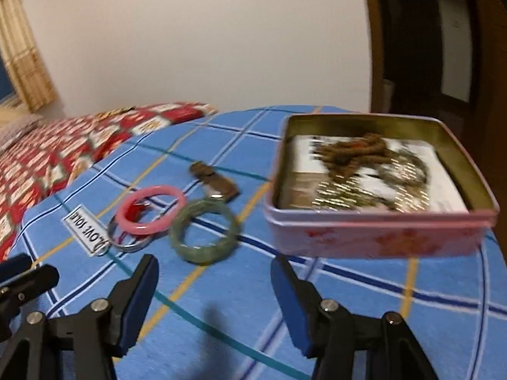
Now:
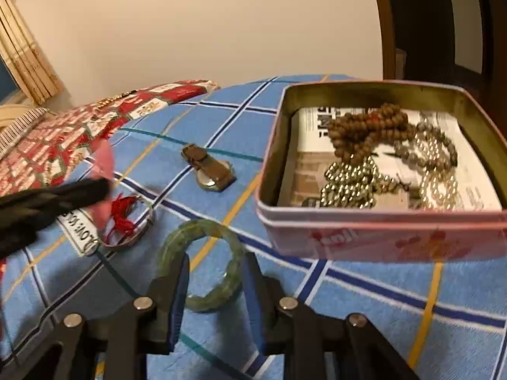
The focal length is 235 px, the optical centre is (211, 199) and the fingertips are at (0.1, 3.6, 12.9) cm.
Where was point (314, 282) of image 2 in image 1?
[309, 274]
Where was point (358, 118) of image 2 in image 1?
[346, 145]
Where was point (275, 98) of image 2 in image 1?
[274, 125]
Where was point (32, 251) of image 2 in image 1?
[37, 251]
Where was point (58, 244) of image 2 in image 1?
[65, 245]
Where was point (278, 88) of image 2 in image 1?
[276, 117]
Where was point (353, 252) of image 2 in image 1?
[342, 249]
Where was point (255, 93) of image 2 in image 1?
[255, 120]
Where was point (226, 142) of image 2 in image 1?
[230, 161]
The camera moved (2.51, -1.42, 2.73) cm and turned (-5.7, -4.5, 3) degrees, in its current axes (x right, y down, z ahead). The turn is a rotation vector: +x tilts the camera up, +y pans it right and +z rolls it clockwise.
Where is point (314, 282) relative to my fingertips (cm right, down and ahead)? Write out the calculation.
In image 1: (309, 274)
Lens distortion: significant, but it mostly cancels in the depth
Without the rotation = (309, 274) rotated by (5.7, 4.5, -3) degrees = (332, 246)
Shift in y = 246 − 282 = -36 px
Pixels from centre = 246 − 199 = 47 px
Depth = (focal length × move down − pixels from centre × move ahead) ÷ shift = (235 × (-1.42) − 47 × 2.73) ÷ (-36) = (-333.7 − 128.31) ÷ (-36) = -462.01 ÷ (-36) = 12.8 cm
Right of the camera ≈ 6.4 cm
Down from the camera ≈ 5.1 cm
From the fingertips = (right, down, depth) − fingertips = (6.4, 5.1, 12.8) − (0.1, 3.6, 12.9) = (6.3, 1.5, -0.1) cm
If I closed now, would that point be between the fingertips? no
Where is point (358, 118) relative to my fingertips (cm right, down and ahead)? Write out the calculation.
In image 1: (346, 145)
Lens distortion: too large to triangulate
Depth by eye ≈ 16.1 cm
Right of the camera ≈ 12.5 cm
Down from the camera ≈ -6.8 cm
From the fingertips = (right, down, depth) − fingertips = (12.5, -6.8, 16.1) − (0.1, 3.6, 12.9) = (12.4, -10.4, 3.2) cm
If I closed now, would that point be between the fingertips? no
